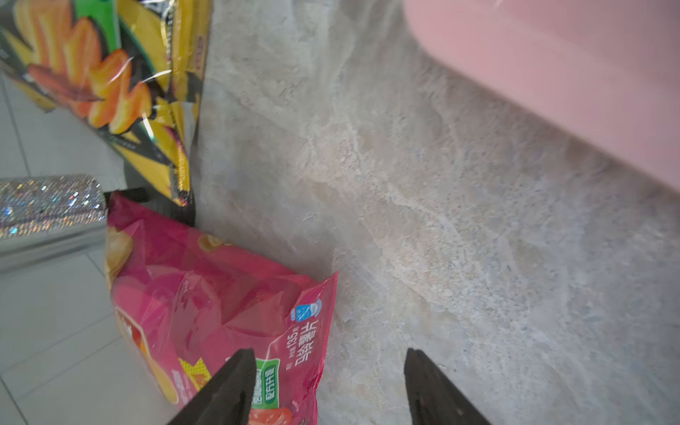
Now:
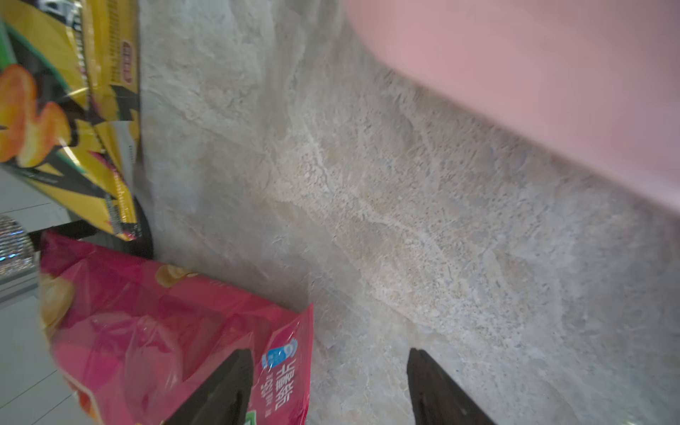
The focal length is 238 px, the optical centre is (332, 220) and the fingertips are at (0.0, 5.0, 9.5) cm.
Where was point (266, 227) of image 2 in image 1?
[300, 204]
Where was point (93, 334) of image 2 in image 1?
[147, 281]
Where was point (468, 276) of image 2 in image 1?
[481, 259]
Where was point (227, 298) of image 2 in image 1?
[259, 265]
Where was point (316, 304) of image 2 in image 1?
[339, 277]
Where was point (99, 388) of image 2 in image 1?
[149, 326]
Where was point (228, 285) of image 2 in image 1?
[259, 256]
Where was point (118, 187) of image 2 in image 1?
[180, 157]
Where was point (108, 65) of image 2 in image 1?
[186, 54]
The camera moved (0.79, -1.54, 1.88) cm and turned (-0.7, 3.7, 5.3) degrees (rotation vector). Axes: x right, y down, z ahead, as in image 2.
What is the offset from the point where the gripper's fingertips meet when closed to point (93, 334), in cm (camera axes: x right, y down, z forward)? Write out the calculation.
In image 1: (147, 281)
Lens distortion: small
Without the rotation = (147, 281) rotated by (0.7, -3.7, -5.3) degrees = (129, 300)
Disparity in x = 129 - 93 = 36 px
Pixels from centre = 129 - 332 = -203 px
Depth = (focal length * move right - pixels from centre * move ahead) / disparity = (238 * 0.79 - (-203) * 1.88) / 36 = (188.02 - (-381.64)) / 36 = 569.66 / 36 = 15.8 cm
Right of the camera: about -15.9 cm
Down from the camera: about 7.1 cm
Offset = (right, down, depth) - fingertips = (-15.9, 7.1, 15.8) - (0.0, 5.0, 9.5) = (-15.9, 2.1, 6.3) cm
Between the fingers? no
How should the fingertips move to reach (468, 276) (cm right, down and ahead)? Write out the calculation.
In image 1: (481, 259)
Lens distortion: small
Without the rotation = (481, 259) rotated by (0.7, -3.7, -5.3) degrees = (463, 242)
Disparity in y = 242 - 276 = -34 px
Pixels from centre = 242 - 220 = 22 px
Depth = (focal length * move down - pixels from centre * move ahead) / disparity = (238 * (-1.54) - 22 * 1.88) / (-34) = (-366.52 - 41.36) / (-34) = -407.88 / (-34) = 12.0 cm
Right of the camera: about 6.9 cm
Down from the camera: about 2.6 cm
Offset = (right, down, depth) - fingertips = (6.9, 2.6, 12.0) - (0.0, 5.0, 9.5) = (6.9, -2.4, 2.5) cm
Between the fingers? no
